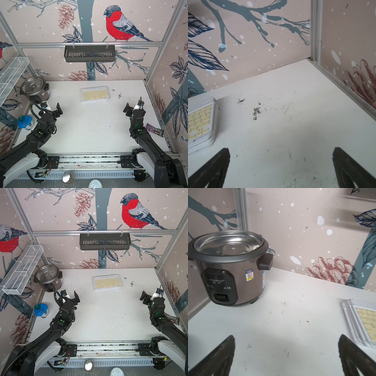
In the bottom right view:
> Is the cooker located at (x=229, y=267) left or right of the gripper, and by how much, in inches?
I'd say 4.8 in left.
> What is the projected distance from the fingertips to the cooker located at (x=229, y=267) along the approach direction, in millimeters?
That'd be 151 mm.
